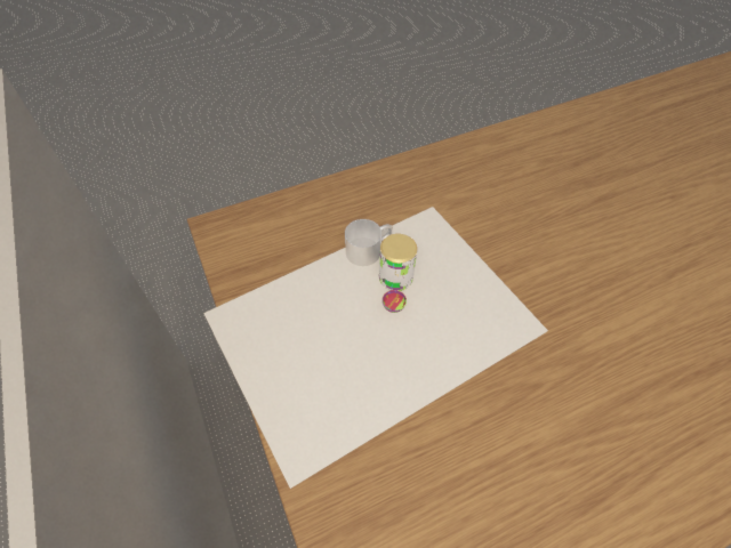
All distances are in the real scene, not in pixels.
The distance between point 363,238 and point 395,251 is 17.2 centimetres.
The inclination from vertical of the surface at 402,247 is 90 deg.
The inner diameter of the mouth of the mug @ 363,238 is 7.6 centimetres.
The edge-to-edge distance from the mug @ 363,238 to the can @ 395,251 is 2.4 centimetres.
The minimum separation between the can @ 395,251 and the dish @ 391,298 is 0.8 centimetres.
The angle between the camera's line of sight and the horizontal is 54 deg.
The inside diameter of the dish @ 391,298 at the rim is 4.8 centimetres.
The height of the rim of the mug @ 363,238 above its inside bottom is 6.1 centimetres.
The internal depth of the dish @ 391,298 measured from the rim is 1.7 centimetres.
